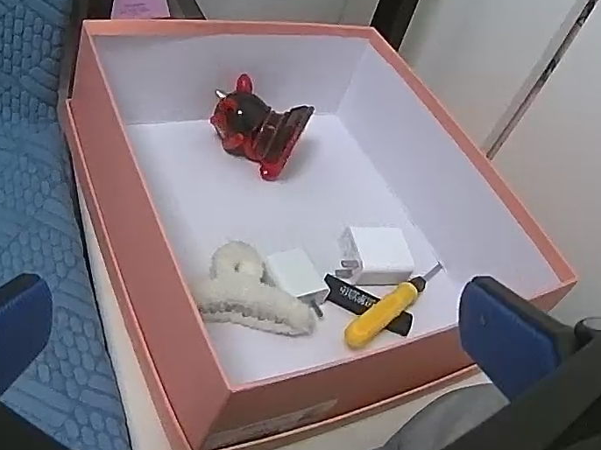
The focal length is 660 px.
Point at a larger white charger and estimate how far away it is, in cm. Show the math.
Location: (376, 256)
Opposite edges: (341, 255), (413, 257)
Size in the image = √((413 − 341)² + (257 − 255)²) = 72 px
Actual size ≈ 6.2 cm
Depth = focal length × actual size / size in the image = 660 × 6.2 / 72 = 56.8 cm
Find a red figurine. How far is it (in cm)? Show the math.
Location: (259, 128)
Opposite edges: (214, 104), (295, 147)
Size in the image = √((295 − 214)² + (147 − 104)²) = 92 px
Actual size ≈ 8.5 cm
Depth = focal length × actual size / size in the image = 660 × 8.5 / 92 = 61.0 cm
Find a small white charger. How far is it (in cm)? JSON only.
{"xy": [296, 271], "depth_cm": 51.0}
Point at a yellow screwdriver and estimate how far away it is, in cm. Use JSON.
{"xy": [381, 313], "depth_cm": 49.9}
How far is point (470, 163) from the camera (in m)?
0.563
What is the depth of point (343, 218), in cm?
61.8
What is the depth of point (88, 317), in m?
0.461
